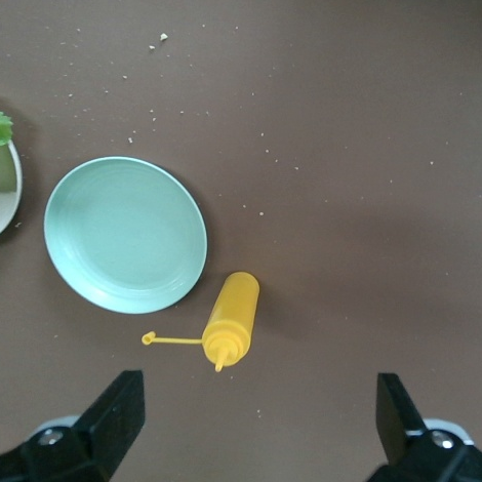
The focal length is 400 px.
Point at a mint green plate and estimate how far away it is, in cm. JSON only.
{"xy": [125, 231], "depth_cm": 49.9}
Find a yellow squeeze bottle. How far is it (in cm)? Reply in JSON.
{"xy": [225, 340], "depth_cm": 37.5}
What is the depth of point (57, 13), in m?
0.436
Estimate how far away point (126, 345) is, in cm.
55.1
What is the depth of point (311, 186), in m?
0.487
